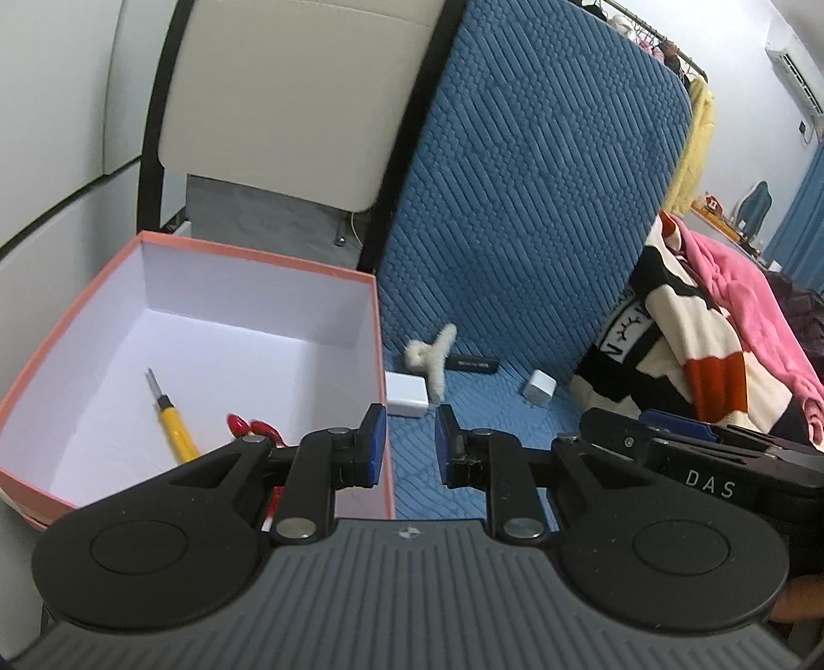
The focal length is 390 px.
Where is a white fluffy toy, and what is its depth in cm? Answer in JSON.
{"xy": [427, 359], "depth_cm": 51.4}
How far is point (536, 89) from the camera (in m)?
0.371
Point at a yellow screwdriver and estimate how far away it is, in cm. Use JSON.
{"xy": [178, 436], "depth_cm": 31.6}
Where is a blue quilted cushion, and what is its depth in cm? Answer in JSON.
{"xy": [553, 136], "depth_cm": 40.4}
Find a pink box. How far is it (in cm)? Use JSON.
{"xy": [270, 338], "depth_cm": 49.4}
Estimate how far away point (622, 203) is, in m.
0.455
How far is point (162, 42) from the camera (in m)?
0.422
